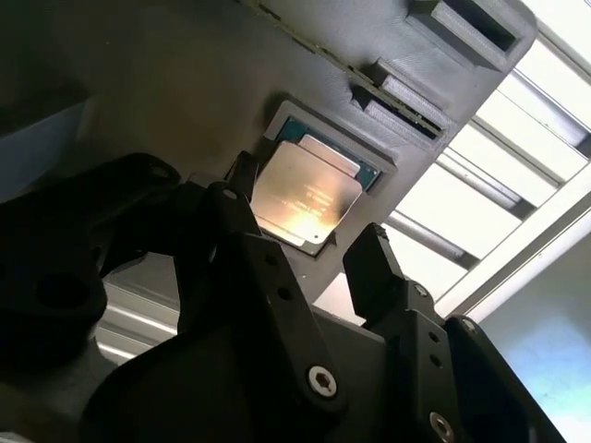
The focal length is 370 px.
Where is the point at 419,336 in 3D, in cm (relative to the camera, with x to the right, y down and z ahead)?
(3.1, 2.8, 8.9)

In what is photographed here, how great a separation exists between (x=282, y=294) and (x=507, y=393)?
6.1cm

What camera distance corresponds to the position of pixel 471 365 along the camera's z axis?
99 millimetres

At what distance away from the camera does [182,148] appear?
163mm

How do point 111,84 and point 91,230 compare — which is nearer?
point 91,230

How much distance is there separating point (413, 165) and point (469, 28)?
0.062 metres

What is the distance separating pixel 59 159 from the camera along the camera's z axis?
154 millimetres

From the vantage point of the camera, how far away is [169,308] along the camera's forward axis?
225mm

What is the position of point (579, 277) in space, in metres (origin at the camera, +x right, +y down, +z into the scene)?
(0.176, 0.035, 0.224)

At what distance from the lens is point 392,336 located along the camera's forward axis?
0.097 metres

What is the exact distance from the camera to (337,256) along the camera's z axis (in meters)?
0.195

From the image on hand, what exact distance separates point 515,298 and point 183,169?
21.6cm

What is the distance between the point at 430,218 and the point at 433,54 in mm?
83

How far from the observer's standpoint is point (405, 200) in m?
0.187

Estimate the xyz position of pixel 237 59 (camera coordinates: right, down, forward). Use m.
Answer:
(-0.023, -0.064, 0.145)

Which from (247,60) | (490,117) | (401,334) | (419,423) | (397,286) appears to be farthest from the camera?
(490,117)

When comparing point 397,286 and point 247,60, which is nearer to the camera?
point 397,286

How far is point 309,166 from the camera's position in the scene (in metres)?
0.153

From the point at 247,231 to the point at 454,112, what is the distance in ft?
0.360

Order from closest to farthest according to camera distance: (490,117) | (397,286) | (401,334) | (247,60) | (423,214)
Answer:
(401,334)
(397,286)
(247,60)
(490,117)
(423,214)

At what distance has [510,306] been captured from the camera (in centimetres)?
23.5

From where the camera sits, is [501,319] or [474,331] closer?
[474,331]
